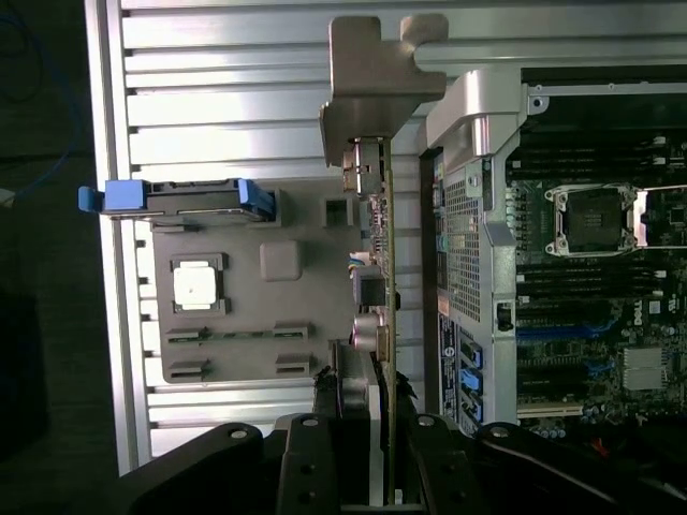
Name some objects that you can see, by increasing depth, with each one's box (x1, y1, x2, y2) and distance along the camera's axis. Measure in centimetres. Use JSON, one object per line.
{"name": "open computer chassis", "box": [421, 68, 687, 457], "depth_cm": 43.2}
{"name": "blue cable", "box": [0, 15, 83, 203], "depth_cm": 125.5}

